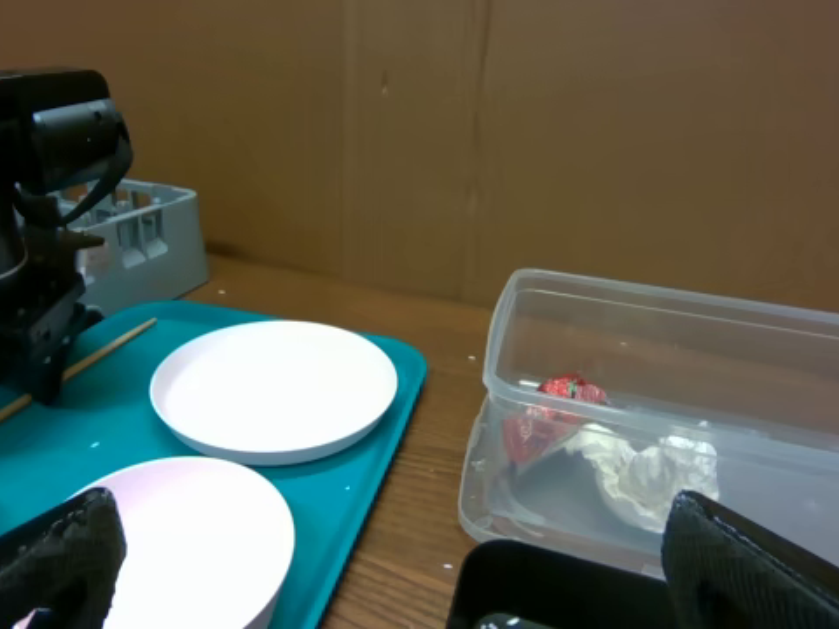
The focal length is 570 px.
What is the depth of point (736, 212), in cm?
51.6
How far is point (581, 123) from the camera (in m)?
0.533
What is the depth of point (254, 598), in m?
0.269
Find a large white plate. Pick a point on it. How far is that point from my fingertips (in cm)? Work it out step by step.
Where the fingertips would meet: pixel (388, 520), depth ≈ 9.5 cm
Large white plate: pixel (273, 392), depth ≈ 44.6 cm
Ahead = object depth - fingertip depth = 44.6 - 9.5 = 35.1 cm
Right of the fingertips ≈ -9.1 cm
Down from the fingertips ≈ 2.8 cm
Distance = sqrt(ahead^2 + right^2 + down^2) = sqrt(35.1^2 + (-9.1)^2 + 2.8^2) = 36.4 cm
